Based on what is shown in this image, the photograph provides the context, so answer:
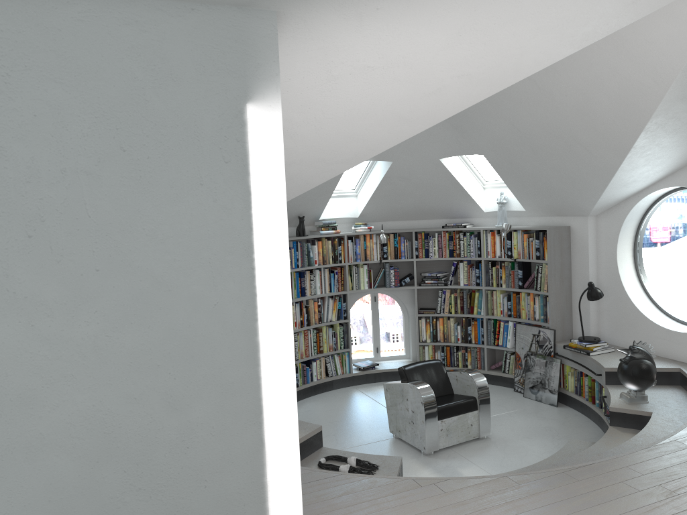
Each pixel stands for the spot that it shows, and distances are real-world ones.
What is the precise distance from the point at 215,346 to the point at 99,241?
0.65 metres

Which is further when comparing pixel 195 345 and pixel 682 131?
pixel 682 131

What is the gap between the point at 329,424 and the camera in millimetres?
6631

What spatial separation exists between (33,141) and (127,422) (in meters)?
1.17

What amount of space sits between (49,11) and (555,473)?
3.69 meters

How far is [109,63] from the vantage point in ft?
7.70

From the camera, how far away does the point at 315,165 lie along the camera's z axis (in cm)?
415

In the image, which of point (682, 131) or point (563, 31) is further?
point (682, 131)

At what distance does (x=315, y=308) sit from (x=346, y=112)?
14.6ft

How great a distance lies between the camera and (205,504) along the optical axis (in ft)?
8.42

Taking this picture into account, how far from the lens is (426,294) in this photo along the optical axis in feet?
27.3

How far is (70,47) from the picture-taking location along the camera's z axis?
7.51 ft

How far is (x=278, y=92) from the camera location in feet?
8.62

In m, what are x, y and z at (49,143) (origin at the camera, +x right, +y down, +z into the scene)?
(-1.12, -0.37, 2.28)

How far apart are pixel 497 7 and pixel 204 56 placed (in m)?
1.44

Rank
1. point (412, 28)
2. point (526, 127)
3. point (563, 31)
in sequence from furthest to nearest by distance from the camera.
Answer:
1. point (526, 127)
2. point (563, 31)
3. point (412, 28)

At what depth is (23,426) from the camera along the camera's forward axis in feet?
7.46

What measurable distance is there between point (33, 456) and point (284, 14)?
2.09m

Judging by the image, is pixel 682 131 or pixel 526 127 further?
pixel 526 127

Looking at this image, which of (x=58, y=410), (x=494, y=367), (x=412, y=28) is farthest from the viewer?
(x=494, y=367)

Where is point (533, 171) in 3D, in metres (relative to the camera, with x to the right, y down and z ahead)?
(2.05, -0.74, 6.42)

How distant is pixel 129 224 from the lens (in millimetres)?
2399

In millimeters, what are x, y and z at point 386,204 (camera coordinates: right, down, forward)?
(578, -465, 7945)
